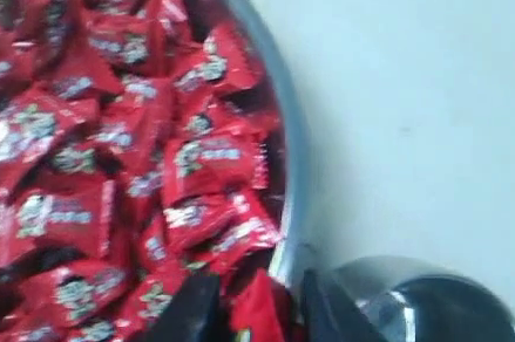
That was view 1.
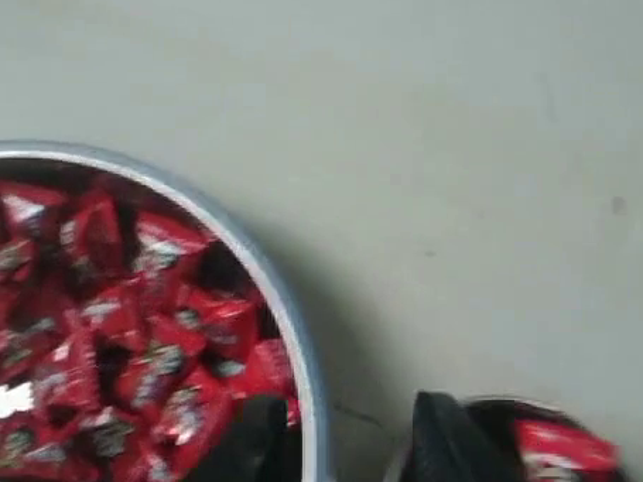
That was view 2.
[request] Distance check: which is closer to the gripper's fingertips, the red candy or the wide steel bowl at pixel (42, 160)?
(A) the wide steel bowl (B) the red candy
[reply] B
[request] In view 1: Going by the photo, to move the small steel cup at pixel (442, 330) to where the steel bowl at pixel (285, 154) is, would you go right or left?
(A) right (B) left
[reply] B
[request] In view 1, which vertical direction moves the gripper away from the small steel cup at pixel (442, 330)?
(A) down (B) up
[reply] B
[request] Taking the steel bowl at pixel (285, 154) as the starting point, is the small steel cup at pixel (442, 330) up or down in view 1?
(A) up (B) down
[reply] B
